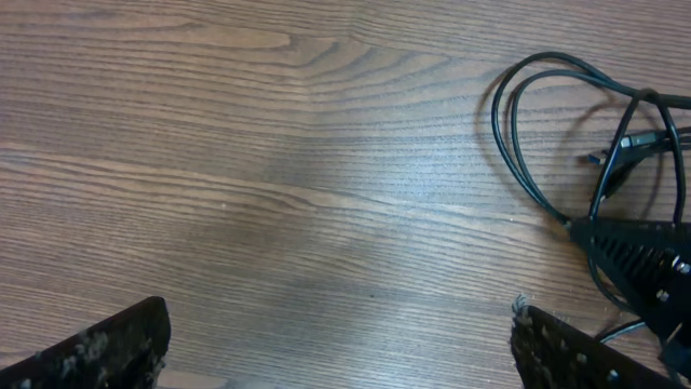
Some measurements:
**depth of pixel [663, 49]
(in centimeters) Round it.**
28 cm

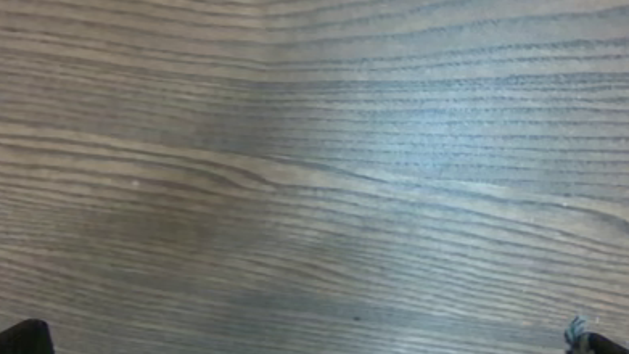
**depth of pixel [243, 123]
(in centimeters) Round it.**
28 cm

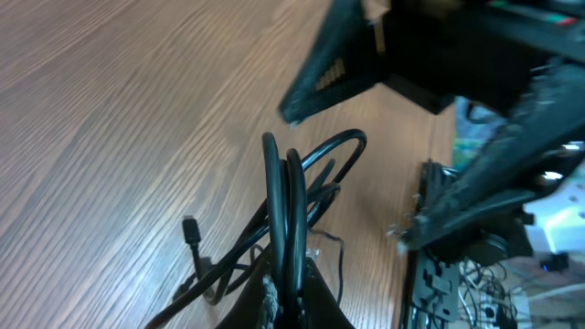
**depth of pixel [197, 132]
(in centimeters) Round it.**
42 cm

